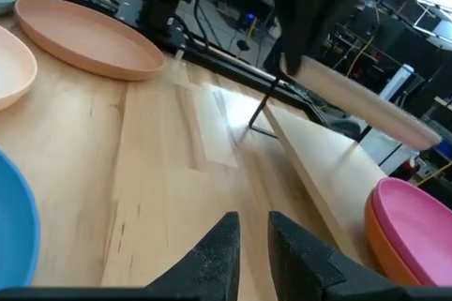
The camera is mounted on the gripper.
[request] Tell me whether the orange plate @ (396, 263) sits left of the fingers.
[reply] no
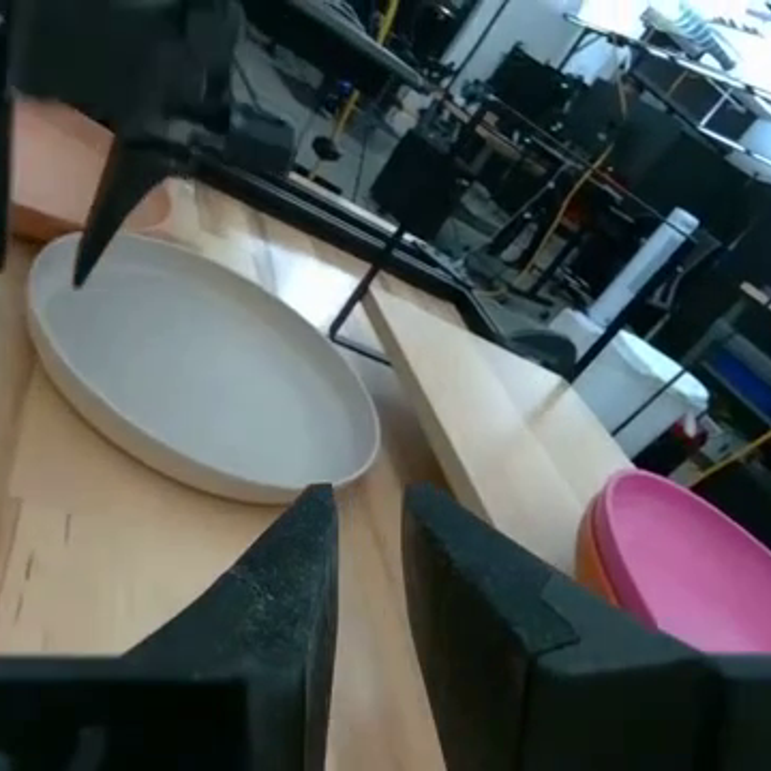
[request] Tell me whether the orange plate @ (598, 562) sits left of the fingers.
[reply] no
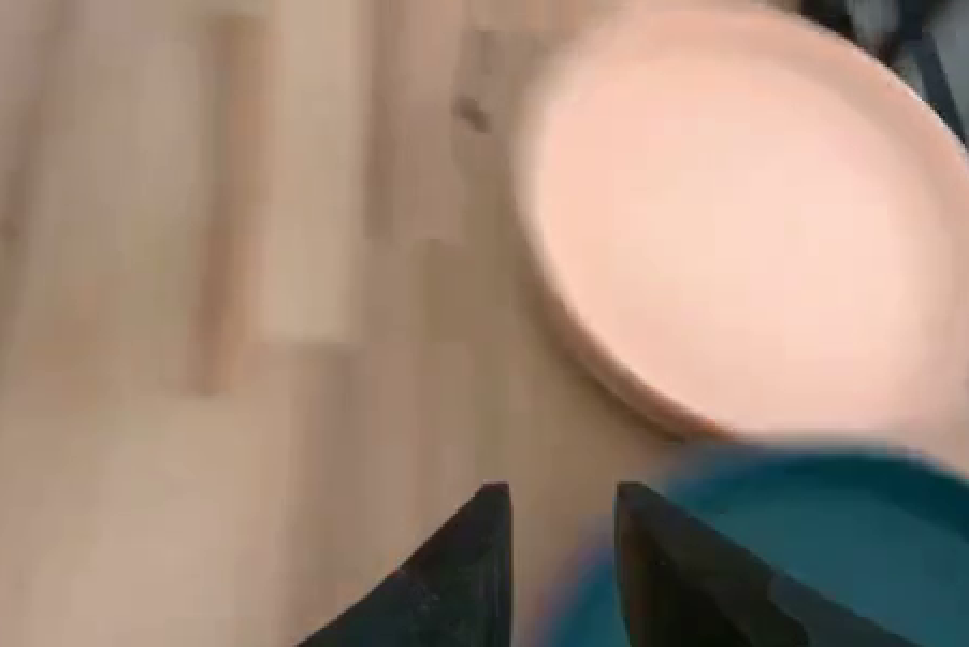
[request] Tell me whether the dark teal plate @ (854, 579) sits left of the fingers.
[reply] no
